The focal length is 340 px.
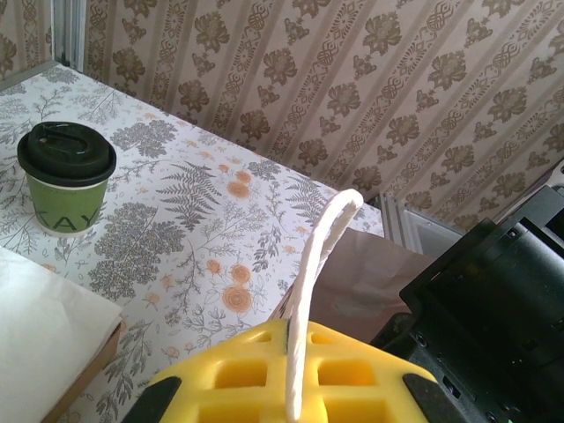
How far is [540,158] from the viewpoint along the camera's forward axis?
711 millimetres

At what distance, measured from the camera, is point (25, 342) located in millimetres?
282

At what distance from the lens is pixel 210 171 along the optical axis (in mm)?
608

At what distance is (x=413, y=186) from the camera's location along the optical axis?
31.08 inches

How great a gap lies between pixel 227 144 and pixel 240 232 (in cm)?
23.2

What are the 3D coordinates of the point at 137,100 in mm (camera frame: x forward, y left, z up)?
(661, 285, 215)

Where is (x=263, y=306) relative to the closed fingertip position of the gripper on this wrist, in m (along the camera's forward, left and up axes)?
(0.368, 0.030, -0.092)

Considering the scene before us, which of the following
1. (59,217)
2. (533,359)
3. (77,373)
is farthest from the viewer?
(59,217)

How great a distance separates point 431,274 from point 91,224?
0.399 meters

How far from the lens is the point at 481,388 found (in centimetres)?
14.6

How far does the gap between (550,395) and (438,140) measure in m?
0.658

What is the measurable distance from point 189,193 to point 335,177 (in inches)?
14.70

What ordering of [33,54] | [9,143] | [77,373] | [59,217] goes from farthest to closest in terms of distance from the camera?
[33,54] > [9,143] > [59,217] > [77,373]

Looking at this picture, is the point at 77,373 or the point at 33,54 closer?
the point at 77,373

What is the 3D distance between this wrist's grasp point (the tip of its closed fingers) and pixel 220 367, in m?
0.028

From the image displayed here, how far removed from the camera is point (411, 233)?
0.746 meters

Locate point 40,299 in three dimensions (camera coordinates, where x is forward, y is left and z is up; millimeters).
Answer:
(304, 220, -78)

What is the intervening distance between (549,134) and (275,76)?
21.93 inches

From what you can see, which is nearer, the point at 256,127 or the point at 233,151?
the point at 233,151

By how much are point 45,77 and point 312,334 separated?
71.8cm

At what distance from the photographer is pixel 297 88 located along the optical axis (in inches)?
26.84

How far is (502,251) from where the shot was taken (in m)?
0.143

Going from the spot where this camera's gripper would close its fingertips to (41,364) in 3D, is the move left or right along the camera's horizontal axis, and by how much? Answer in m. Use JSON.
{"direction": "left", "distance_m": 0.200}

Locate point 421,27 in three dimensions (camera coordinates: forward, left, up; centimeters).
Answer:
(58.9, -23.7, 31.9)

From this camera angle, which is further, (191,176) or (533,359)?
(191,176)

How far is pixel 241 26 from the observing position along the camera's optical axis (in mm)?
624

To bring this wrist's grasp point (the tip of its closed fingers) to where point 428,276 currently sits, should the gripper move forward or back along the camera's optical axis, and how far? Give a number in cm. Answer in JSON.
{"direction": "forward", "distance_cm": 7.0}
